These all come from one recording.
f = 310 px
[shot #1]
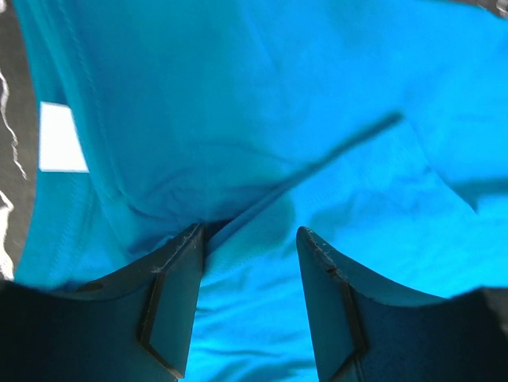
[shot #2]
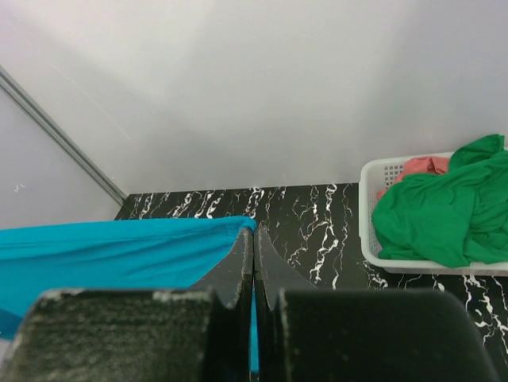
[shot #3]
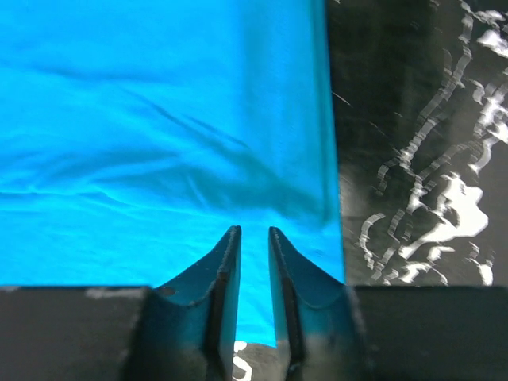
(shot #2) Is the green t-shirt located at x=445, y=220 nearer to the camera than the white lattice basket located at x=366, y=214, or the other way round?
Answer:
The green t-shirt.
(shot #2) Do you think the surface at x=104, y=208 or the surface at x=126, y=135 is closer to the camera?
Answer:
The surface at x=126, y=135.
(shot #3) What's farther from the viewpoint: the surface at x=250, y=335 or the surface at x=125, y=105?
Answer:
The surface at x=250, y=335.
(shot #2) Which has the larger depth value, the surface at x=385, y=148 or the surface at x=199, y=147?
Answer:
The surface at x=199, y=147.
